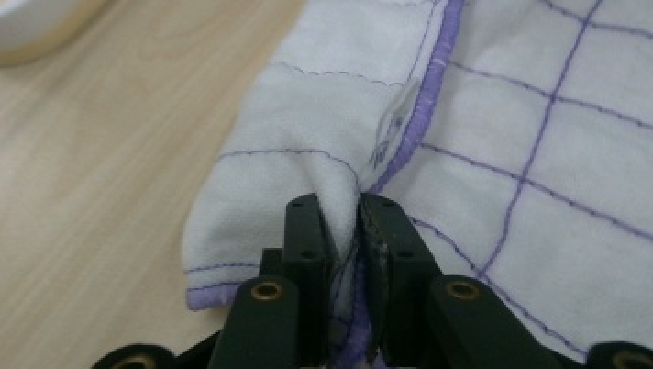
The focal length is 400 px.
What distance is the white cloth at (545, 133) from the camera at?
roughly 15.1 cm
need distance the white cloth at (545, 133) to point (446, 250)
roughly 6.2 cm
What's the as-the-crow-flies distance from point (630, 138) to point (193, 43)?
roughly 18.2 cm
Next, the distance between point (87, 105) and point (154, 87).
roughly 3.1 cm
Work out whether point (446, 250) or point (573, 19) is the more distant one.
point (573, 19)
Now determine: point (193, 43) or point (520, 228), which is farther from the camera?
point (193, 43)
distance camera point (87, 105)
roughly 17.2 cm
